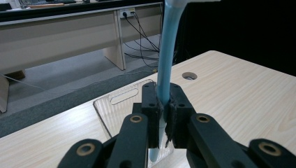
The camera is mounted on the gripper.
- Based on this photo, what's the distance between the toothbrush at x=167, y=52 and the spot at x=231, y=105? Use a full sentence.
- In the real scene, the toothbrush at x=167, y=52 and the spot at x=231, y=105 are separated by 36.7 centimetres, point to point.
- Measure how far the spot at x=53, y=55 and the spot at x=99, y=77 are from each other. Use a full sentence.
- The spot at x=99, y=77 lies at a distance from the spot at x=53, y=55 of about 51.7 centimetres.
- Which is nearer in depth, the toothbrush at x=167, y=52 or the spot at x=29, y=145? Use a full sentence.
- Comparing how far the toothbrush at x=167, y=52 and the spot at x=29, y=145 are from the camera, the nearer is the toothbrush at x=167, y=52.
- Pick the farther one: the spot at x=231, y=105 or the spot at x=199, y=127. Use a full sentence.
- Seen from the camera, of the spot at x=231, y=105 and the spot at x=199, y=127 the further one is the spot at x=231, y=105.
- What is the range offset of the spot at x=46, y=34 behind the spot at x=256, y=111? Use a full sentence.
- With the spot at x=256, y=111 set to zero depth, the spot at x=46, y=34 sits at 90.0 centimetres.
